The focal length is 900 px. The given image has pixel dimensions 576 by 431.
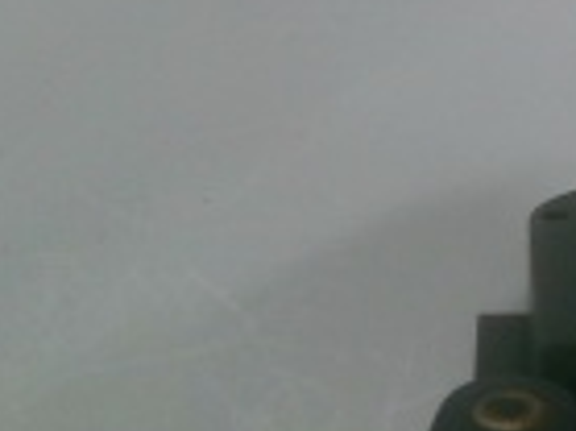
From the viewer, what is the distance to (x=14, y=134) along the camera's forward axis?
13.4 centimetres

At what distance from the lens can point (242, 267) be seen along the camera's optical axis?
0.12m

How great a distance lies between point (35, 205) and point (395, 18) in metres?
0.06

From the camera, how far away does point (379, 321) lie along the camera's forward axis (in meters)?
0.12

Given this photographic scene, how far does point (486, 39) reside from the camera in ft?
0.42

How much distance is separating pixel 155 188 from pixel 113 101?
1.5 centimetres

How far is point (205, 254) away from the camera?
4.91 inches

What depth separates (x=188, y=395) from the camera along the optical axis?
0.12 meters

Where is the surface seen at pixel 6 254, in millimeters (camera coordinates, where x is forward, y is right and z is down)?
(128, -35, 5)

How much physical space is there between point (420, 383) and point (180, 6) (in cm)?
6.5

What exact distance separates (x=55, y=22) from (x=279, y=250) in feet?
0.16

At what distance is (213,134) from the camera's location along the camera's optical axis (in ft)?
0.43

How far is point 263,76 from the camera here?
0.435ft

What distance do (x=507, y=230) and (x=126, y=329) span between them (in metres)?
0.05

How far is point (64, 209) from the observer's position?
12.9 centimetres

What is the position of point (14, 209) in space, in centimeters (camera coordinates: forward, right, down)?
(13.0, -3.5, -0.1)

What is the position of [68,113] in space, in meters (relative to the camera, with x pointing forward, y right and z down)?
(0.134, -0.029, -0.014)
